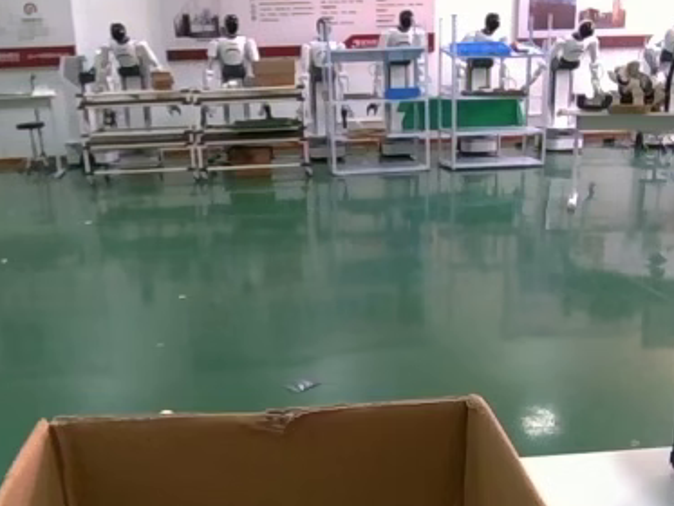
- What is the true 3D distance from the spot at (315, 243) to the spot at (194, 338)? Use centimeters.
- It comes to 148.1 cm.
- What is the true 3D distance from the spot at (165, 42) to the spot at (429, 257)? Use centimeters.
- It comes to 398.0 cm.
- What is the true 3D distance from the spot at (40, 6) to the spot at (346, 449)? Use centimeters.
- It comes to 687.4 cm.
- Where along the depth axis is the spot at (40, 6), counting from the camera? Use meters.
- 6.316 m.
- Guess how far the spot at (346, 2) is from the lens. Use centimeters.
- Maybe 680.4 cm.
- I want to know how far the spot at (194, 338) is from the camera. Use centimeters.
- Maybe 294.8 cm.
